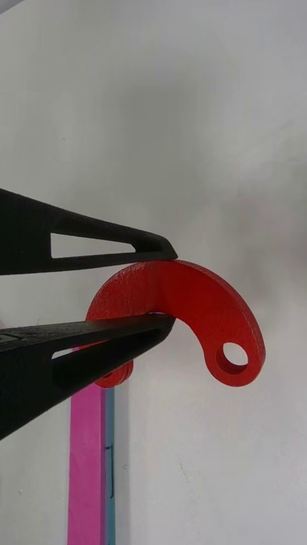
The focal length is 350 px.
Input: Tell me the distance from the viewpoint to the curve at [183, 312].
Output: 124 millimetres
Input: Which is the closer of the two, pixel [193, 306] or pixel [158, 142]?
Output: pixel [193, 306]
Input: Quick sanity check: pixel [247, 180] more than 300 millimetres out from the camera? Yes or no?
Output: no
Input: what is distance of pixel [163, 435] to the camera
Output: 178 millimetres
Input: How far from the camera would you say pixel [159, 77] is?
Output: 228 millimetres
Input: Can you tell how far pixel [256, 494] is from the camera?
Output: 155 millimetres
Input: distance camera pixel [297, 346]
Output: 159 millimetres
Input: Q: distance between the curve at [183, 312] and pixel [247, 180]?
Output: 96 millimetres
